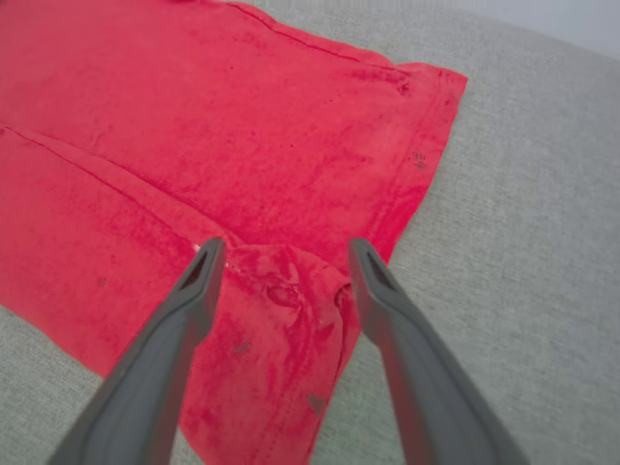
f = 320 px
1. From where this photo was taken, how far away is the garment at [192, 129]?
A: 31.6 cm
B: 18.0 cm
B: 18.0 cm
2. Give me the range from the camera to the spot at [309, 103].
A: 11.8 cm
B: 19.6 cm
B: 19.6 cm
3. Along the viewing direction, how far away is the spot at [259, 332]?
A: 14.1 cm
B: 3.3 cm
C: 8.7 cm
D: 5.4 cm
A: 14.1 cm
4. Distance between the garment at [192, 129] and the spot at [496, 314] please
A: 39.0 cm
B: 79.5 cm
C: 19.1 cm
C: 19.1 cm
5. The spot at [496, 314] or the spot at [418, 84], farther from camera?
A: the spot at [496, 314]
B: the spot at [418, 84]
B: the spot at [418, 84]
